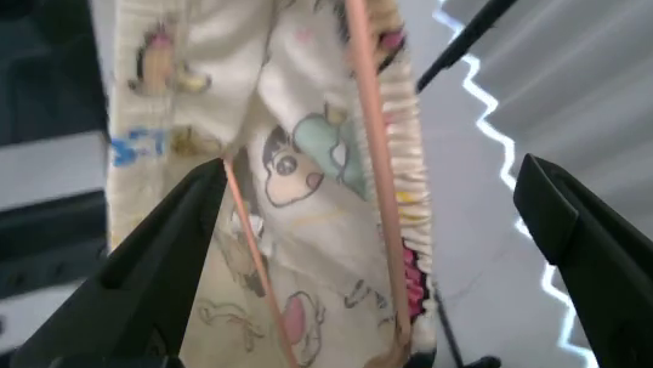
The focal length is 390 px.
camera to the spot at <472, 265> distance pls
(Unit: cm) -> 124.0 cm.
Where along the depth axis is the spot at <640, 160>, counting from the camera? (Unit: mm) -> 1052 mm.
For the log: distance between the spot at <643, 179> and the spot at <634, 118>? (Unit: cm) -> 17.1 cm.
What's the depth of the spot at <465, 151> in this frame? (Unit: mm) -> 1404 mm.
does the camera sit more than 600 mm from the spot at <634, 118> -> Yes.
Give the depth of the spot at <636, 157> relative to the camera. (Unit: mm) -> 1060 mm.
